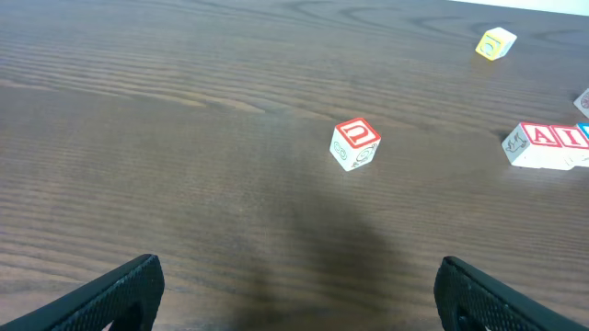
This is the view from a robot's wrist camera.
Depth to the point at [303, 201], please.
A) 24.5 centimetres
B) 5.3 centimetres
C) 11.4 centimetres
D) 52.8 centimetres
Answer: A) 24.5 centimetres
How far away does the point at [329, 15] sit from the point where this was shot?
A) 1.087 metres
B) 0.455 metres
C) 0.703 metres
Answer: B) 0.455 metres
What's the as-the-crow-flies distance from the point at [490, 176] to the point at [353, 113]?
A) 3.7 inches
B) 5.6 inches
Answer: B) 5.6 inches
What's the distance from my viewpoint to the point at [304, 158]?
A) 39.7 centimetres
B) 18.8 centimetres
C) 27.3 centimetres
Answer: C) 27.3 centimetres
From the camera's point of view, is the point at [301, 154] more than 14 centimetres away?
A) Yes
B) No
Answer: A) Yes
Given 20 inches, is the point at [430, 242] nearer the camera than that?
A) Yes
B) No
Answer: A) Yes
